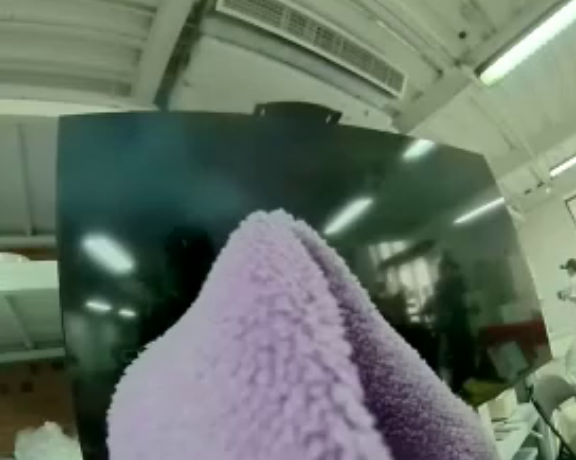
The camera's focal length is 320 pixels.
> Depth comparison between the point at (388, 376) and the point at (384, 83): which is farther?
point at (384, 83)
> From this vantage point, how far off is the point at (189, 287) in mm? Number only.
472
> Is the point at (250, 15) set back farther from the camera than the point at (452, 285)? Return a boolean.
true
